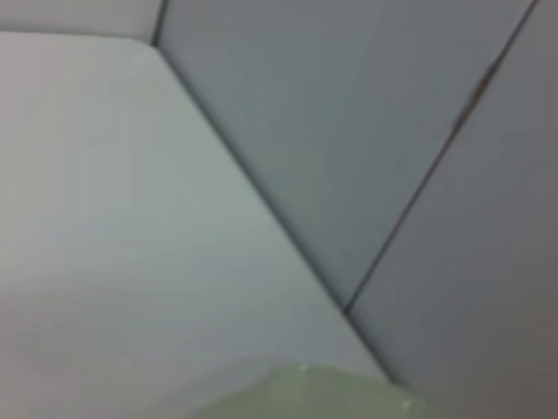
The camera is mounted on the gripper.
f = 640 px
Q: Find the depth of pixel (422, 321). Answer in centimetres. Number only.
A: 43.6
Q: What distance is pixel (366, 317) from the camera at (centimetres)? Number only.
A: 48.0
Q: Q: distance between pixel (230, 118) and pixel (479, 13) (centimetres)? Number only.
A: 28.7
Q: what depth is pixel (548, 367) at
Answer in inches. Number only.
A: 14.2
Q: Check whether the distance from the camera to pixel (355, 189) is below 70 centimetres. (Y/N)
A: Y
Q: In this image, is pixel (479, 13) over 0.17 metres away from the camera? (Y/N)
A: Y
